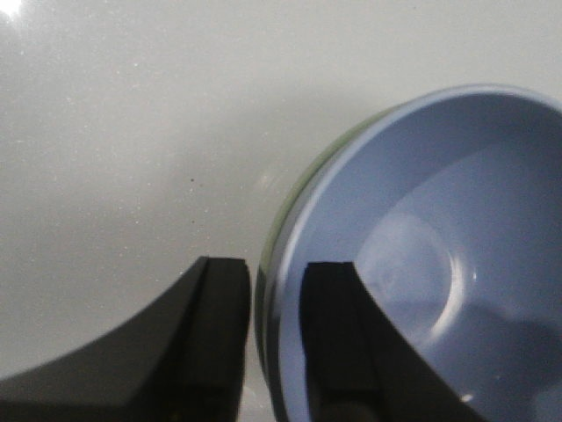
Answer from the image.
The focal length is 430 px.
Compute the depth of the spot at (187, 341) in camera coordinates. Tell me briefly. Answer: Around 82 millimeters.
Compute the depth of the spot at (68, 269) in camera coordinates. Tell me briefly. Answer: Around 172 millimeters.
Compute the depth of the spot at (145, 334) in camera coordinates. Tell me briefly. Answer: Around 78 millimeters.
